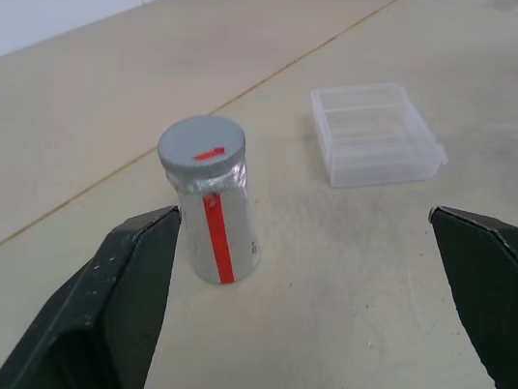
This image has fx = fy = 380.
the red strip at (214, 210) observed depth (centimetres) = 21.6
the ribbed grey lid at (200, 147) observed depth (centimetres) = 20.2
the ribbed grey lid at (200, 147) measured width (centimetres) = 4.6
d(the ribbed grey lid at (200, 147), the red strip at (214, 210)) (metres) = 0.037
